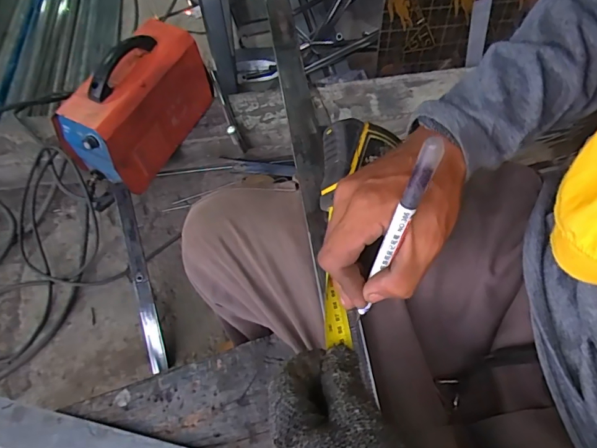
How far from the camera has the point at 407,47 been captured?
1.140 metres

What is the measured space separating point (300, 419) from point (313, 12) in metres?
1.530

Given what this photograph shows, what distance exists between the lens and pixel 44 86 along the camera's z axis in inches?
64.30

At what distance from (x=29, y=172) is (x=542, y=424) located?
3.723 ft

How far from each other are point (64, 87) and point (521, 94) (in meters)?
1.849

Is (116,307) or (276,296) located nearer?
(276,296)

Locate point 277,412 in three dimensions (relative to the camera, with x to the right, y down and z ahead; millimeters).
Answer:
(-15, 129, 280)

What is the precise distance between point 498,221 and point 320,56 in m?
1.168

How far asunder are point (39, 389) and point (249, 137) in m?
0.704

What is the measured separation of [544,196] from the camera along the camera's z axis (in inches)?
13.90

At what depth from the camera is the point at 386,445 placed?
24.6cm

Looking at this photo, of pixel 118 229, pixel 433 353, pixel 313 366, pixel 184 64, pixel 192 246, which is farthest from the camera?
pixel 118 229

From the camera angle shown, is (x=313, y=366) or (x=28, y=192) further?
(x=28, y=192)

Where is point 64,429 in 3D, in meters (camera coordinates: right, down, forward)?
(-0.238, 0.209, 0.416)

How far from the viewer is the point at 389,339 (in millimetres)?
341

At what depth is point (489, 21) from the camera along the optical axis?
42.99 inches

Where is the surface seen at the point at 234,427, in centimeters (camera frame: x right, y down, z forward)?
(-6.5, 20.8, 41.6)

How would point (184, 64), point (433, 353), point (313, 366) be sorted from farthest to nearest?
1. point (184, 64)
2. point (433, 353)
3. point (313, 366)

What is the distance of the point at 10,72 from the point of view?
1.586m

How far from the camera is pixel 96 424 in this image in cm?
41.6

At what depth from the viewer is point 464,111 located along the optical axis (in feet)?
0.932

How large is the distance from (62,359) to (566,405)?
2.915 feet

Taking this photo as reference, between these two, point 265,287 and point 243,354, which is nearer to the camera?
point 265,287
